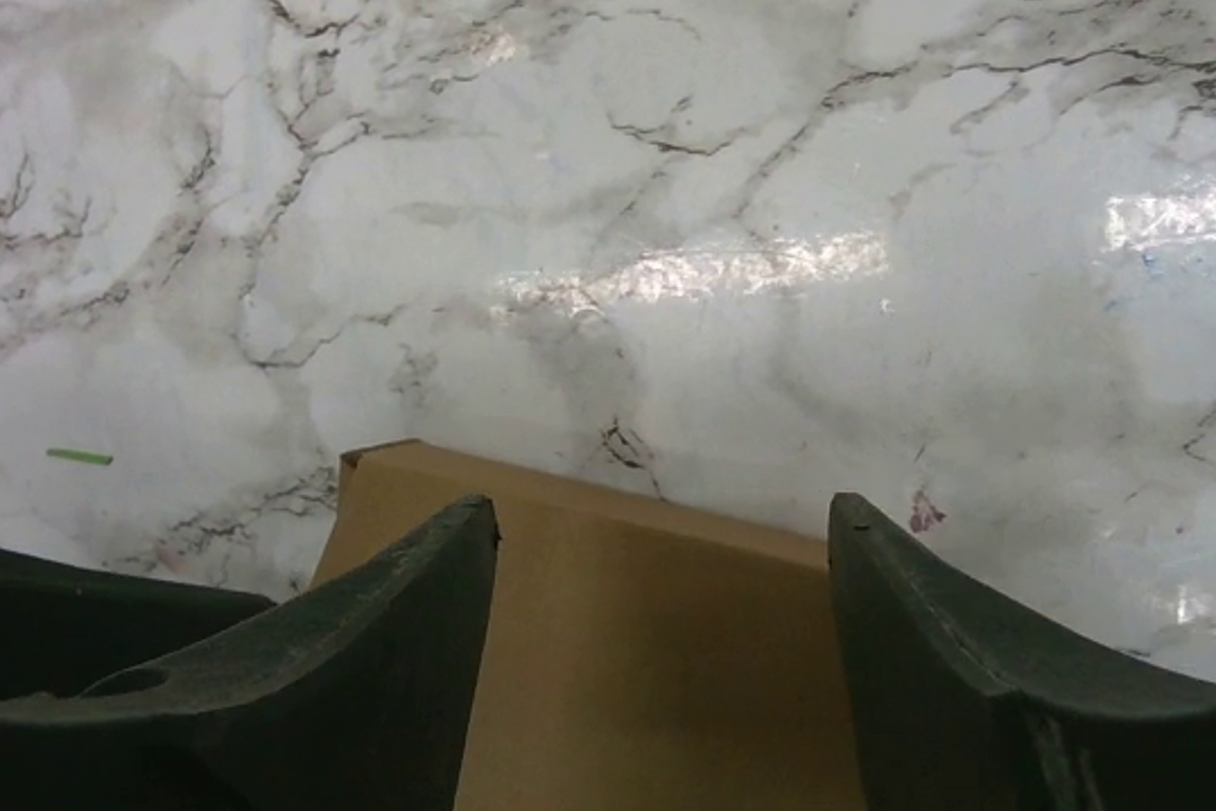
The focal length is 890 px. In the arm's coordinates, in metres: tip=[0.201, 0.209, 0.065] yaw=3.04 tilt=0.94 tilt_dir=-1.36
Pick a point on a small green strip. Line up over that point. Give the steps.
Small green strip: pixel (53, 452)
Spot straight below the gripper: (755, 492)
Error right in the picture ≈ -0.232 m
Error up in the picture ≈ 0.008 m
Picture right, in the arm's axes = (cos(yaw), sin(yaw)) = (cos(3.04), sin(3.04)) = (-0.995, 0.101)
Picture up, in the arm's axes = (-sin(yaw), cos(yaw)) = (-0.101, -0.995)
Move = error right × picture right + error up × picture up = -0.232 × (-0.995, 0.101) + 0.008 × (-0.101, -0.995) = (0.230, -0.031) m
Target = tip + move = (0.201, 0.209) + (0.230, -0.031) = (0.431, 0.178) m
Length of the move = √(0.230² + (-0.031)²) = 0.232 m
Lined up already (within 0.02 m)? 0.232 ≥ 0.02, so no
